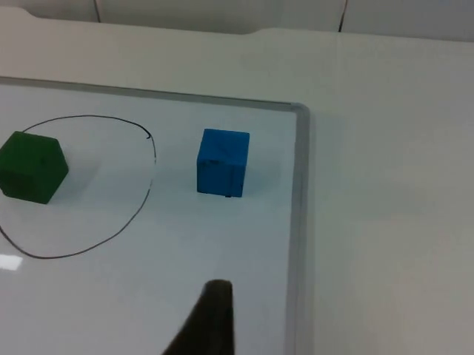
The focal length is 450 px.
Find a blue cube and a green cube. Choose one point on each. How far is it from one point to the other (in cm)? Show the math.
Blue cube: at (223, 162), depth ≈ 45.1 cm
Green cube: at (32, 166), depth ≈ 44.1 cm
Offset in the image plane ≈ 18.5 cm
Depth offset = 45.1 - 44.1 = 1.0 cm
Straight-line distance = sqrt(offset in the image plane^2 + depth offset^2) = sqrt(18.5^2 + 1.0^2) = 18.5 cm
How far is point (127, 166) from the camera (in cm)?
51.4
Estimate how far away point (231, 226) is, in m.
0.462
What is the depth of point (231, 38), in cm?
70.7
